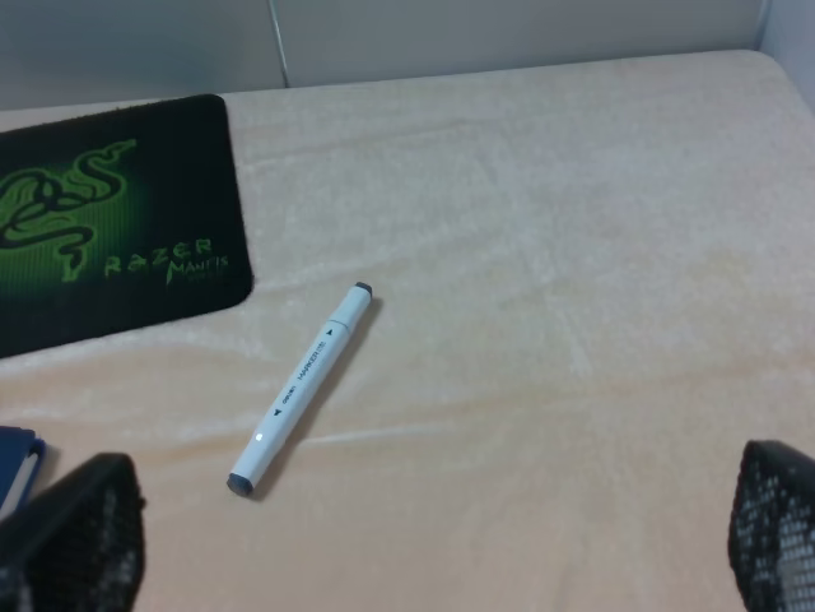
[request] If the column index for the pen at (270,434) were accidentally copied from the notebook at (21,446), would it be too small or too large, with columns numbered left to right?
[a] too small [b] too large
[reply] [a] too small
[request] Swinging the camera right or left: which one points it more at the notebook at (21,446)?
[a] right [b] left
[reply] [b] left
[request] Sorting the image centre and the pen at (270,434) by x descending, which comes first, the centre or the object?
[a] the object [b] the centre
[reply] [b] the centre
